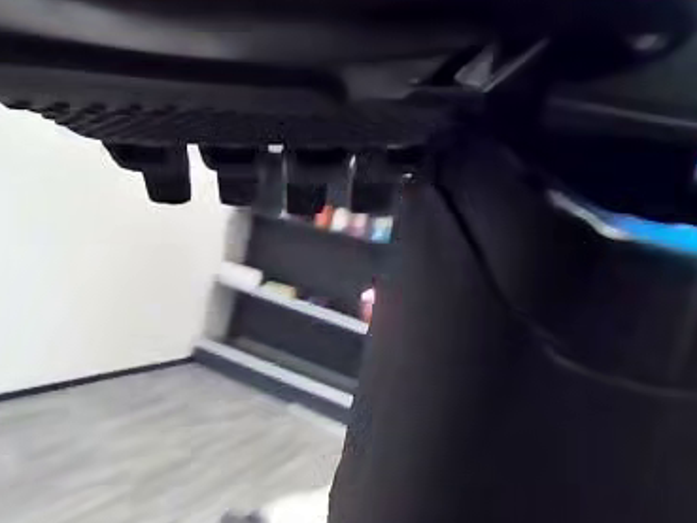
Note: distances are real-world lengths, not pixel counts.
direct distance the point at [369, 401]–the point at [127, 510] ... 67.1 inches
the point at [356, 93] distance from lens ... 2.3 inches
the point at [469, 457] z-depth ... 2.4 inches
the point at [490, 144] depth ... 2.4 inches
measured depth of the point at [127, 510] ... 59.7 inches
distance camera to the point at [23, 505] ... 55.6 inches
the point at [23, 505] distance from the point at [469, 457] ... 67.9 inches
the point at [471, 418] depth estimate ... 2.4 inches
